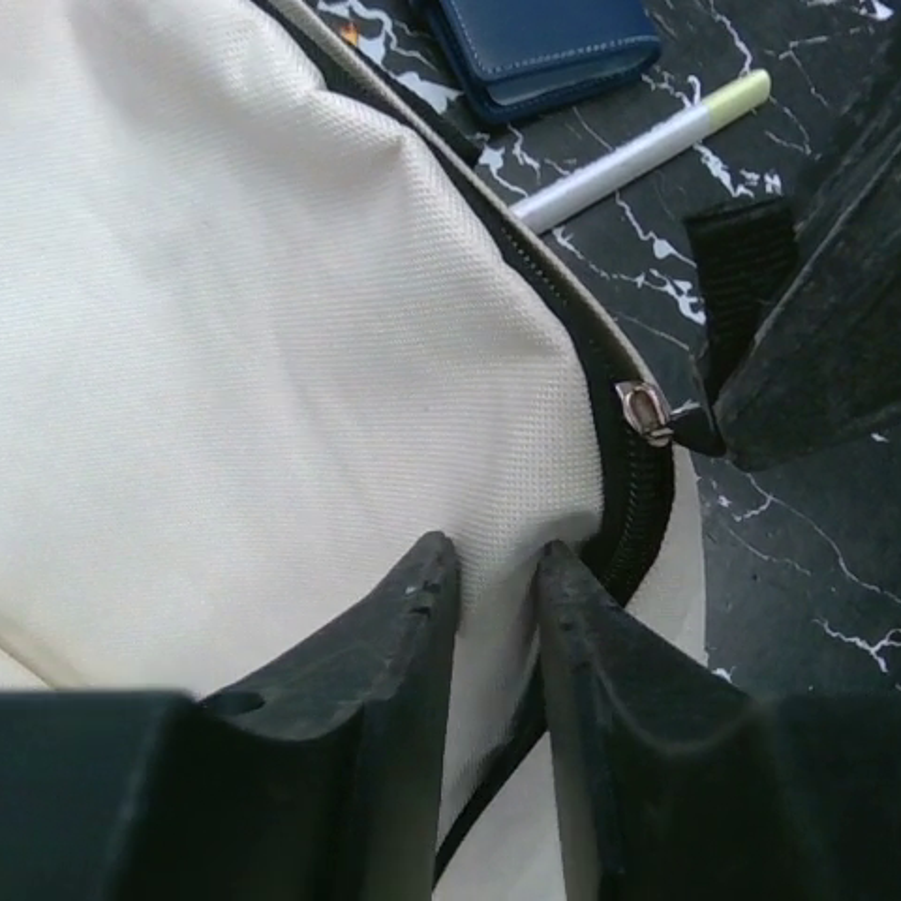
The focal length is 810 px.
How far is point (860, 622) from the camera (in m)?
0.28
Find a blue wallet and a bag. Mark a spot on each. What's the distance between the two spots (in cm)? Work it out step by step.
Blue wallet: at (541, 51), depth ≈ 27.4 cm
Bag: at (166, 346), depth ≈ 19.6 cm
Gap across the image ≈ 14.6 cm
Depth gap = 27.4 − 19.6 = 7.8 cm
Straight-line distance = √(gap across the image² + depth gap²) = √(14.6² + 7.8²) = 16.6 cm
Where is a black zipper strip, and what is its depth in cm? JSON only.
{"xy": [635, 464], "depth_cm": 12.7}
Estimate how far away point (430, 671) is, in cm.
10.8
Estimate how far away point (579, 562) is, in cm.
12.6
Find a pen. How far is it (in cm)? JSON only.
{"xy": [717, 111], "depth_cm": 30.0}
